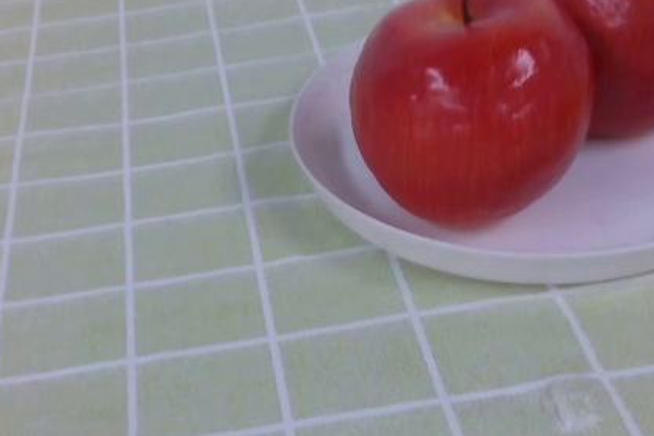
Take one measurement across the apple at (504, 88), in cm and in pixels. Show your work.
Physical span ≈ 8.0 cm
Endpoints: (360, 149), (588, 53)
Apparent span = sqrt((588 - 360)^2 + (149 - 53)^2) = 247 px
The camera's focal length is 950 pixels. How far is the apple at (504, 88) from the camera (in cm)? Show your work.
Depth = focal length * physical span / apparent span = 950 * 8.0 / 247 = 30.8 cm
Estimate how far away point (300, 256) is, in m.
0.354
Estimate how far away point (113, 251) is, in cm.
36.9
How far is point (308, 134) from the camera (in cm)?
39.0
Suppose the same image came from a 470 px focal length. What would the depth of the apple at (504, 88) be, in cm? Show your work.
Depth = focal length * physical span / apparent span = 470 * 8.0 / 247 = 15.2 cm
